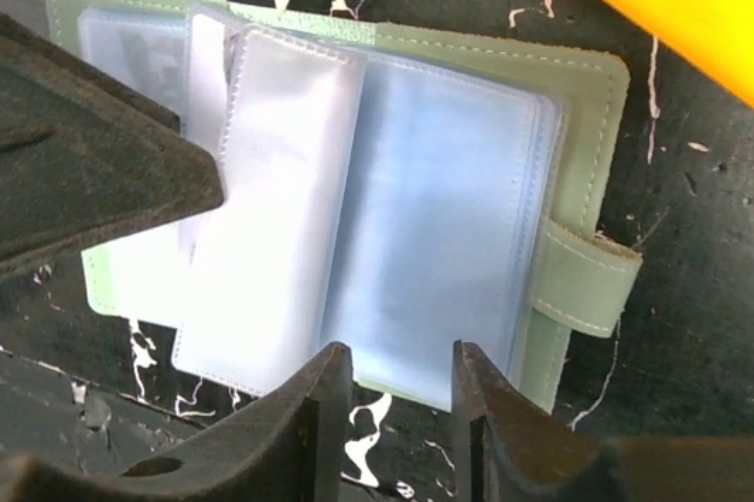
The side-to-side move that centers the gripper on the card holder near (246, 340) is 0.04 m left.
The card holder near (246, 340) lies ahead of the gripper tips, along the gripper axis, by 0.02 m.
